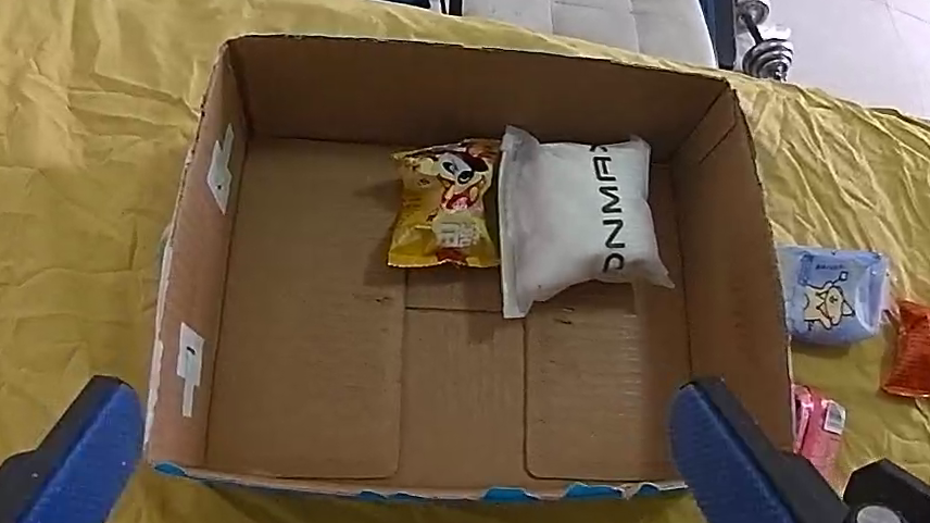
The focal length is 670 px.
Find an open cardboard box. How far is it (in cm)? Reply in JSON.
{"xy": [757, 212], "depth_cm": 36.0}
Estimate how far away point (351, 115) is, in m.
0.442
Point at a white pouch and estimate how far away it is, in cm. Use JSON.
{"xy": [578, 218], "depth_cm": 39.3}
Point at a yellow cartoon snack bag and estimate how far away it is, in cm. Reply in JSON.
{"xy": [448, 207], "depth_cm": 41.4}
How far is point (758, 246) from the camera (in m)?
0.356
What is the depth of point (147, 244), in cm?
43.2
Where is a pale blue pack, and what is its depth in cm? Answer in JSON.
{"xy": [833, 299], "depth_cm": 42.1}
